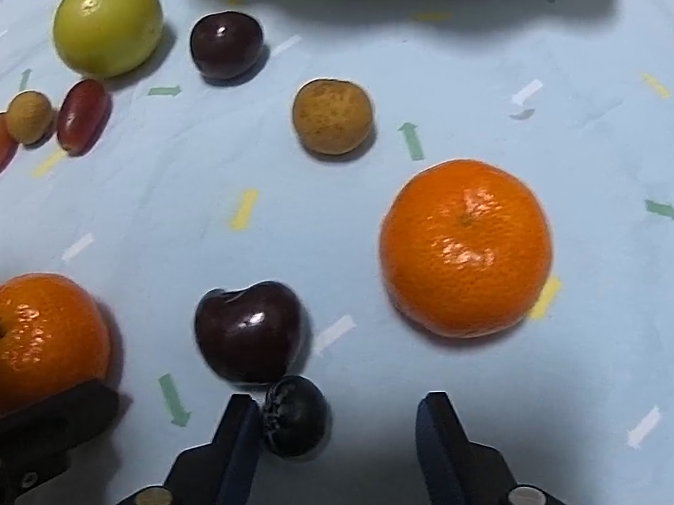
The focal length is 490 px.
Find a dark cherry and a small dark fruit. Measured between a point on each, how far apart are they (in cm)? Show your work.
Dark cherry: at (250, 333), depth ≈ 12.0 cm
Small dark fruit: at (295, 411), depth ≈ 11.8 cm
Offset in the image plane ≈ 2.2 cm
Depth offset = 12.0 - 11.8 = 0.2 cm
Distance = √(offset in the image plane² + depth offset²) = √(2.2² + 0.2²) = 2.2 cm
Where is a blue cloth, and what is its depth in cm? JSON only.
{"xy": [672, 378], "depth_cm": 12.0}
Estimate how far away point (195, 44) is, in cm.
16.8
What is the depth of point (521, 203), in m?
0.112
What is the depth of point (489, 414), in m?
0.125
